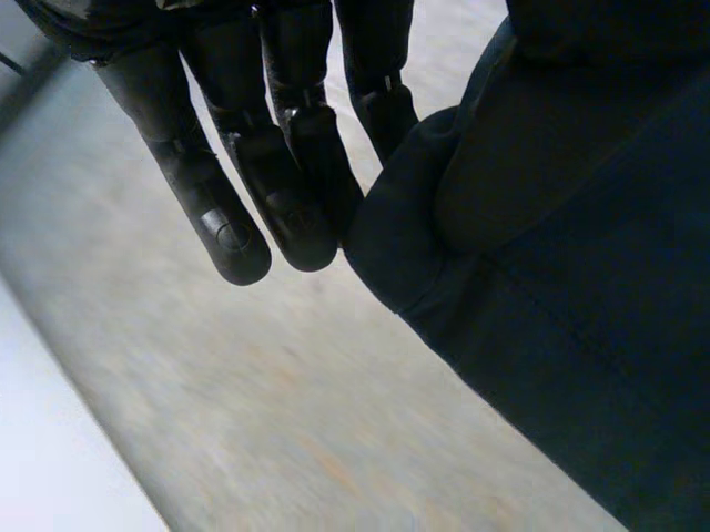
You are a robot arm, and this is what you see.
Which is closer to where the photo was taken from, pixel <175, 244> or pixel <8, 217>? Answer: Pixel <175, 244>.
how far pixel <519, 467> from pixel <175, 244> Answer: Approximately 658 millimeters.
Pixel <519, 467> — depth? Answer: Approximately 490 millimeters.
Is pixel <210, 391> less than 1000 millimeters from the camera? Reply YES or NO. Answer: YES.
What distance is pixel <203, 297> from the camera at? Answer: Approximately 732 millimeters.
Which one is more distant from the lens: pixel <6, 305> or pixel <28, 45>? Answer: Pixel <28, 45>.
Calculate the distance from pixel <210, 391> to pixel <203, 297>. Answer: Approximately 159 millimeters.
